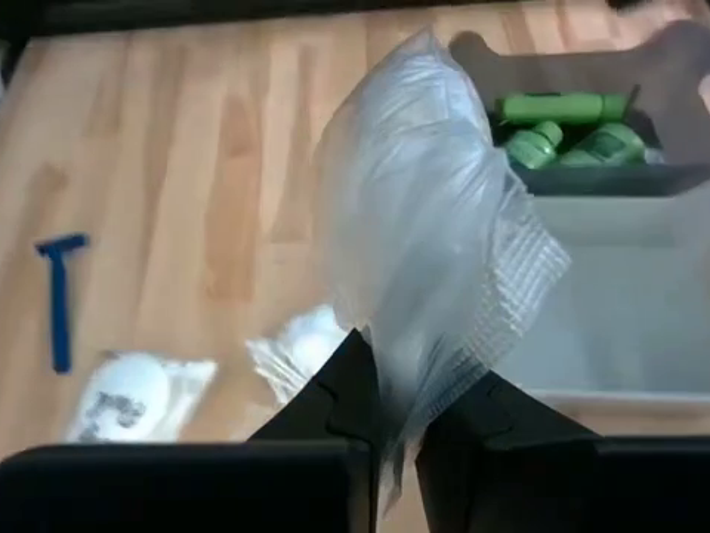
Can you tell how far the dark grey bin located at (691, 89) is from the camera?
Roughly 37cm from the viewpoint.

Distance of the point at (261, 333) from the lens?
I'd estimate 35cm.

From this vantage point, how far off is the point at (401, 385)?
Somewhere near 8cm.

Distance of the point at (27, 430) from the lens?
About 33cm from the camera.

